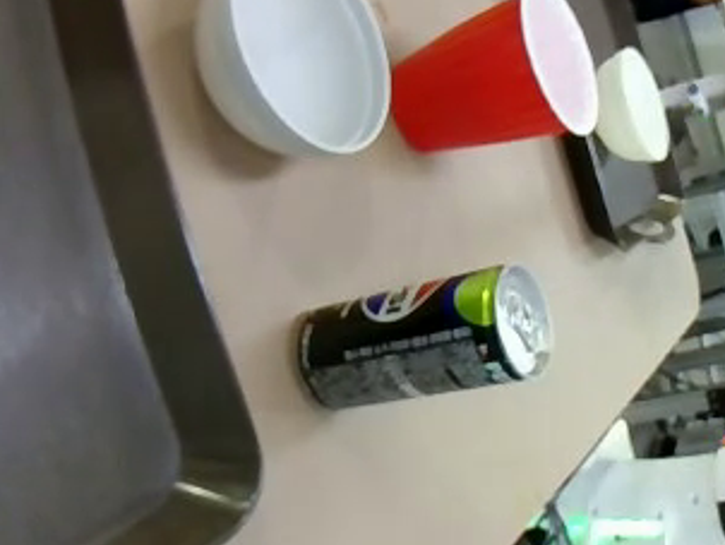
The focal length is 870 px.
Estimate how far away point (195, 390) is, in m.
0.353
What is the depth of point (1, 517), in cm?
27.2
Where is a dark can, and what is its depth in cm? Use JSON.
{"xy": [476, 330], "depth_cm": 37.5}
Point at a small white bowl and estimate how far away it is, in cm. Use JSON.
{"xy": [289, 42], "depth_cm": 43.4}
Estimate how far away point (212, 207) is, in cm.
40.4
